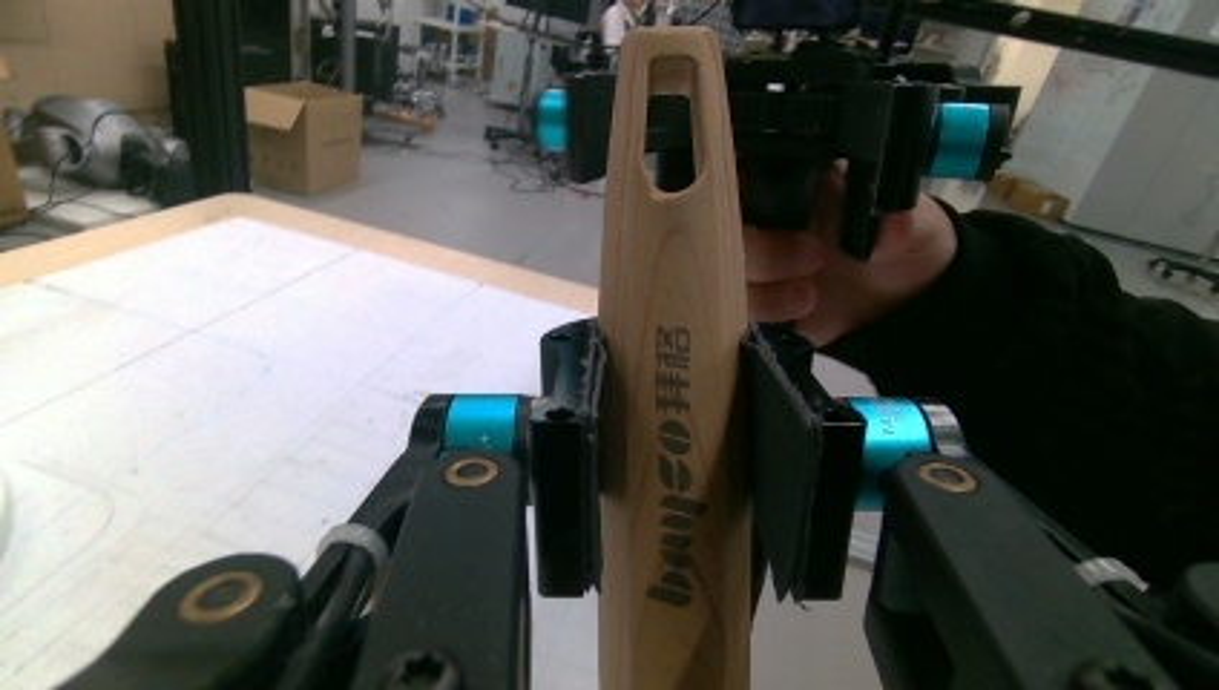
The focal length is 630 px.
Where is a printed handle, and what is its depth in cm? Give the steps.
Position in the image: (677, 288)
Opposite edges: (608, 357), (737, 357)
Size in pixels = 737 - 608 = 129 px
Physical size ~ 1.8 cm
Depth = focal length * physical size / size in pixels = 630 * 1.8 / 129 = 8.8 cm
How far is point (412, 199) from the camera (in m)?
2.666
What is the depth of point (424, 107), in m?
3.723
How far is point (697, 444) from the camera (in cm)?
8.7
